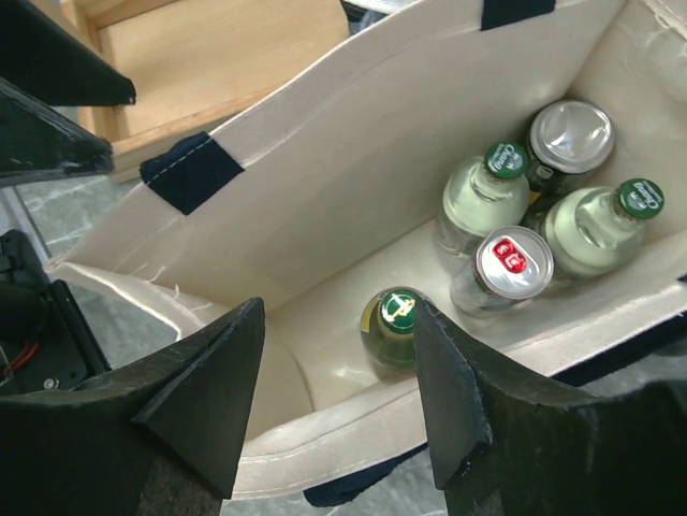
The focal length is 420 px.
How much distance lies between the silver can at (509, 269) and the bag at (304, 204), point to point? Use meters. 0.145 meters
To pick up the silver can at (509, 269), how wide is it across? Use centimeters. 4.7 centimeters
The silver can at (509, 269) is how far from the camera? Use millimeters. 287 millimeters
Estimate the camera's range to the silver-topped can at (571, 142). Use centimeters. 28.8 centimeters
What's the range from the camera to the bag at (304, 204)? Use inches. 10.7 inches
